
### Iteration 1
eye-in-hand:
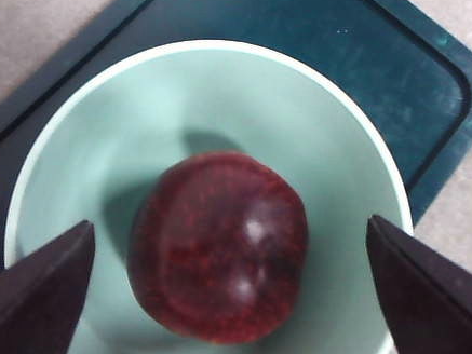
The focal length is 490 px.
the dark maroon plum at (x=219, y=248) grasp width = 6 cm

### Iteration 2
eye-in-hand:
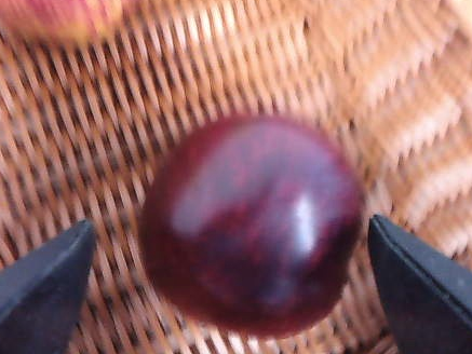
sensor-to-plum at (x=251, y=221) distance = 12 cm
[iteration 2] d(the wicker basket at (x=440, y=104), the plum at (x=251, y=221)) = 8 cm
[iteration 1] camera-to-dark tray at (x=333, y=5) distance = 24 cm
